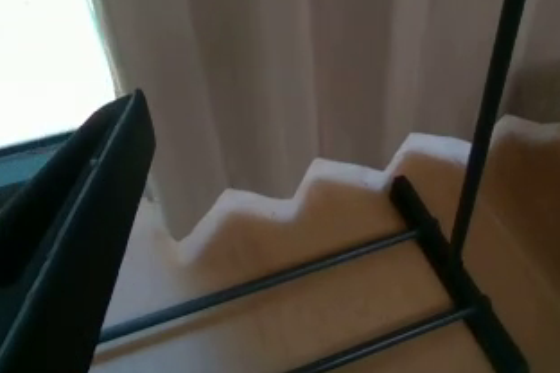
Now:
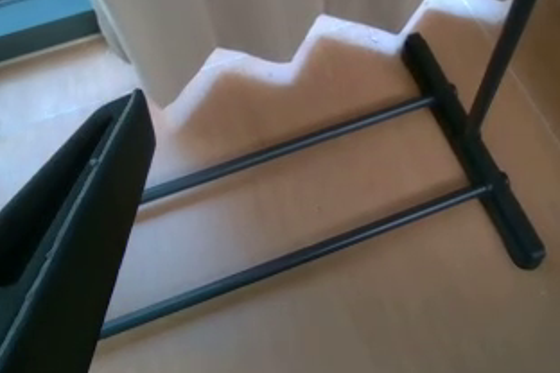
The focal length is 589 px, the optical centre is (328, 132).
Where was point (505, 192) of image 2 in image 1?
[488, 314]
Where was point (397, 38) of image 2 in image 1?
[383, 176]
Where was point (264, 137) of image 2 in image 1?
[266, 267]
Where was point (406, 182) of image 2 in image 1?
[396, 306]
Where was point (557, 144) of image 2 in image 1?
[532, 271]
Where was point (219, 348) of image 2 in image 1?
out of view
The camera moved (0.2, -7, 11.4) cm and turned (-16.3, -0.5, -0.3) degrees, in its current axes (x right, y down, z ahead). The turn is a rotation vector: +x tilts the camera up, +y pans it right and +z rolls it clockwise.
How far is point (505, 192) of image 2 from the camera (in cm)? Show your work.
In image 1: (488, 314)
Lens distortion: small
Without the rotation = (488, 314) rotated by (16.3, 0.5, 0.3) degrees = (486, 142)
Parallax in y = 142 - 192 = -50 px
Pixels from centre = 142 - 132 = 10 px
Depth = (focal length * move down - pixels from centre * move ahead) / parallax = (589 * (-7) - 10 * 11.4) / (-50) = (-4123 - 114) / (-50) = -4237 / (-50) = 84.7 cm
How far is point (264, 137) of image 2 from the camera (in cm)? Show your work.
In image 1: (266, 267)
Lens distortion: small
Without the rotation = (266, 267) rotated by (16.3, 0.5, 0.3) degrees = (272, 97)
Parallax in y = 97 - 137 = -40 px
Pixels from centre = 97 - 132 = -35 px
Depth = (focal length * move down - pixels from centre * move ahead) / parallax = (589 * (-7) - (-35) * 11.4) / (-40) = (-4123 - (-399)) / (-40) = -3724 / (-40) = 93.1 cm
